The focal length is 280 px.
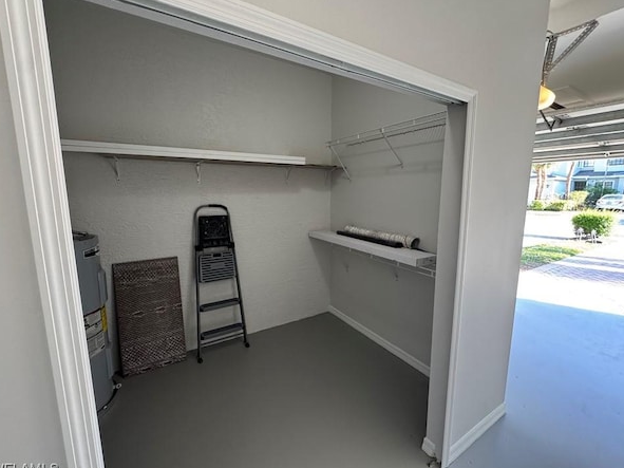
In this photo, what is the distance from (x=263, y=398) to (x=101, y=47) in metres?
2.93

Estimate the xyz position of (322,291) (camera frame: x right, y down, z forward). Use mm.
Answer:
(139, 713, 3466)

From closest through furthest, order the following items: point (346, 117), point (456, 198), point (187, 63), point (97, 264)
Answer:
point (456, 198), point (97, 264), point (187, 63), point (346, 117)

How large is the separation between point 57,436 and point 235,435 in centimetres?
144

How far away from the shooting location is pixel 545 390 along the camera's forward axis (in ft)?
7.24

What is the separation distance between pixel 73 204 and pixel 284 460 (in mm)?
2318

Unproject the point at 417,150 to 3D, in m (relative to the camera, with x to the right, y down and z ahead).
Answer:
(0.87, -0.69, 2.24)

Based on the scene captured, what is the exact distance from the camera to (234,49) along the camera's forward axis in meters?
2.58

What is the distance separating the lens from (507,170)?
155 cm

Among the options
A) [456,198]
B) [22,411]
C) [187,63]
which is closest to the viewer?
[22,411]

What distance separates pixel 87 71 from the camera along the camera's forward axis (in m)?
2.07

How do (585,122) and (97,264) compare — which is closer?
(97,264)

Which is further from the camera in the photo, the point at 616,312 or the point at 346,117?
the point at 616,312

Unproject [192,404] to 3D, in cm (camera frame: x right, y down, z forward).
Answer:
(-87, 125, 206)

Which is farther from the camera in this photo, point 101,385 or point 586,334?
point 586,334

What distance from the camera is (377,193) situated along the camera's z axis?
2.68m

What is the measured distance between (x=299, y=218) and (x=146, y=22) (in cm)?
215

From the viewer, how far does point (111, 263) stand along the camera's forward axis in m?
2.31

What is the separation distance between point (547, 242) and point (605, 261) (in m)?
1.64

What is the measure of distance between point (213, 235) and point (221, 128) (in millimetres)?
1010

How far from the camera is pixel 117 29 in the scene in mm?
2120

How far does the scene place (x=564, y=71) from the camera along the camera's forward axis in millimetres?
2767

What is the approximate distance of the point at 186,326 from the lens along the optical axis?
2.70 m
